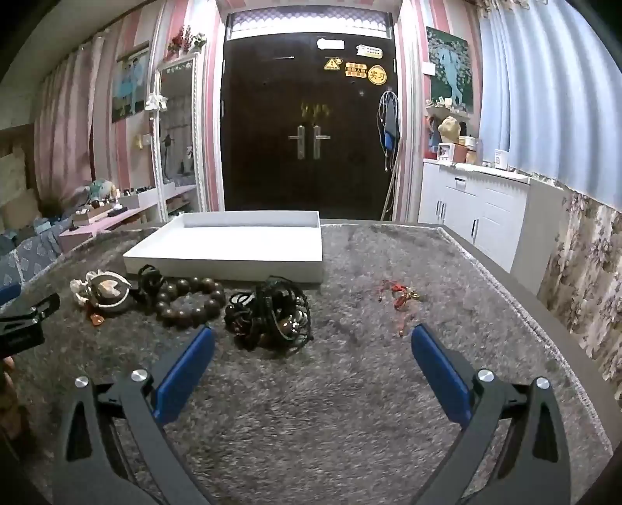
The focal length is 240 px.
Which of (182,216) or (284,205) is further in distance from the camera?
(284,205)

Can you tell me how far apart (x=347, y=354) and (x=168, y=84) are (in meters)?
2.09

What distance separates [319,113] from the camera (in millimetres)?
1648

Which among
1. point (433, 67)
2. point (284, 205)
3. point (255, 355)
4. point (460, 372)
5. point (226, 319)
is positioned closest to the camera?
point (460, 372)

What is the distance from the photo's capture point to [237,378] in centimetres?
17.8

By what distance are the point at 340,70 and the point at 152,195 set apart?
5.764ft

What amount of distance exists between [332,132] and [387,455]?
1941 mm

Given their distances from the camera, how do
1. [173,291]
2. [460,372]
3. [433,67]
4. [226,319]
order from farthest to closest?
[433,67] > [173,291] > [226,319] > [460,372]

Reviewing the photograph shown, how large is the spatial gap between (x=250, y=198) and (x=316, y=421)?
1.97 m

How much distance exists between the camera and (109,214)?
1172 millimetres

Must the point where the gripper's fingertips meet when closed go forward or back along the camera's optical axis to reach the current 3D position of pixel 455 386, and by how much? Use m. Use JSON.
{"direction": "back", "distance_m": 0.066}

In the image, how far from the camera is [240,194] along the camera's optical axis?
1922 millimetres

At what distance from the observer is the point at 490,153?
109.8 centimetres

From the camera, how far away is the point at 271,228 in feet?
1.71

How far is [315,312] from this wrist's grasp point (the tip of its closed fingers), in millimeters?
139

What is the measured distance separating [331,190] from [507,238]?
1405mm

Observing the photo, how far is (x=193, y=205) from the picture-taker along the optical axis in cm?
227.0

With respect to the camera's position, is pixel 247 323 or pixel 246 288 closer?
pixel 247 323

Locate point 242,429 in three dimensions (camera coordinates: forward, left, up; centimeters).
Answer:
(13.4, 5.0, -12.5)

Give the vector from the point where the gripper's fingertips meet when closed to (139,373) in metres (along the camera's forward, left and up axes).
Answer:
(-0.070, 0.061, -0.005)

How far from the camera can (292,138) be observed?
1.73 meters

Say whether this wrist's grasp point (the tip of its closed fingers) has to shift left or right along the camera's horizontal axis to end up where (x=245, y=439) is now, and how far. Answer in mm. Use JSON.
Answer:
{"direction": "left", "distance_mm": 47}

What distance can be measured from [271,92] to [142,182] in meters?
1.27

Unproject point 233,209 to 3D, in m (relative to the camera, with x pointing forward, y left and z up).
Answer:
(1.979, 0.682, 0.391)

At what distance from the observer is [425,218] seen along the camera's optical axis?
152.6 centimetres

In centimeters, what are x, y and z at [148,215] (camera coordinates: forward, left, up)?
(155.8, 128.6, 31.3)

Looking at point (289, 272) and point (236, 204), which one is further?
point (236, 204)
